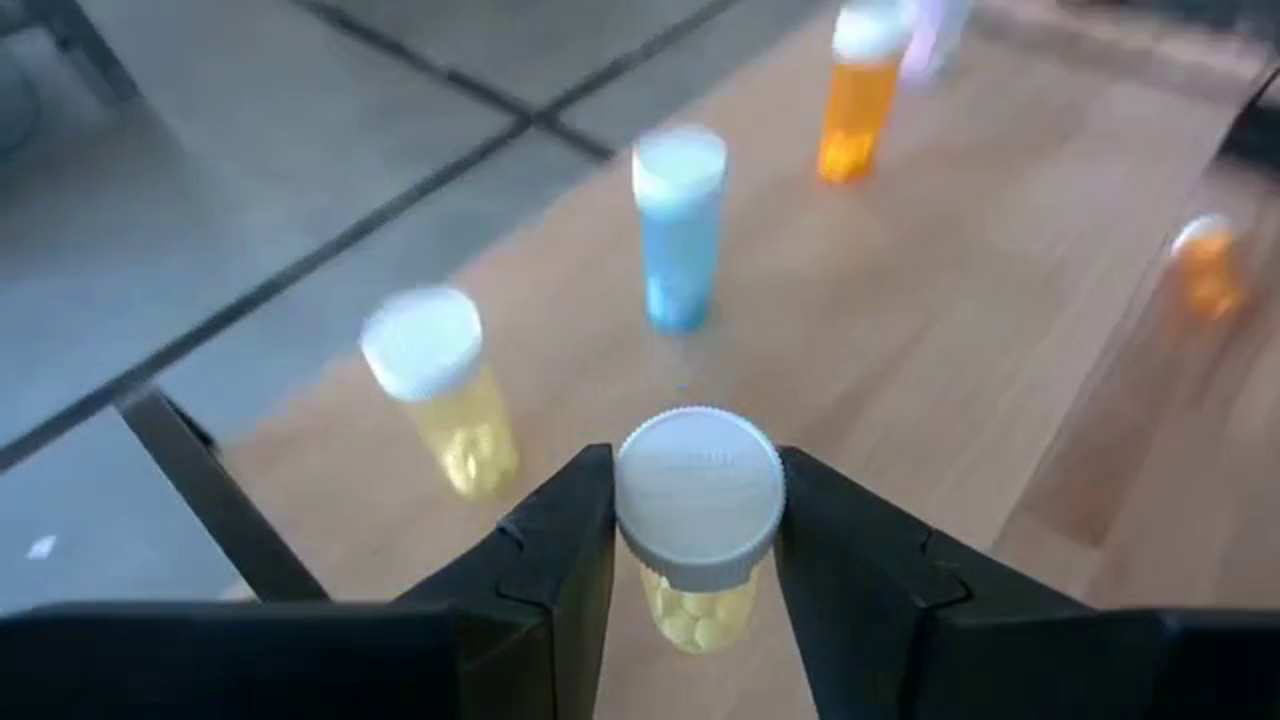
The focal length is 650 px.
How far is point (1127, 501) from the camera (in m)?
0.33
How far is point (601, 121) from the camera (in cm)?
200.1
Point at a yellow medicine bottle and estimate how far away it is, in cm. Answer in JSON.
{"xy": [425, 333], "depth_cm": 14.9}
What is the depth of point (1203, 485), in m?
0.34
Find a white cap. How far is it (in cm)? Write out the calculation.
Position in the image: (701, 493)
Endpoints: (699, 409), (699, 591)
Size in the image = 591 - 409 = 182 px
True size: about 2.8 cm
Depth = focal length * true size / size in the image = 650 * 2.8 / 182 = 10.0 cm
